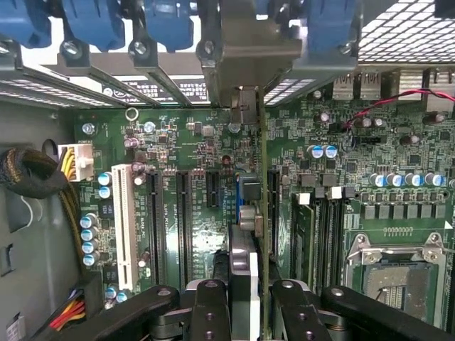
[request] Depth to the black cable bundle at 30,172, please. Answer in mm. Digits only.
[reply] 141
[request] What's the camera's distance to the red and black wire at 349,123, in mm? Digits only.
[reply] 174
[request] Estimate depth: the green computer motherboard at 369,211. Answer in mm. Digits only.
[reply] 197
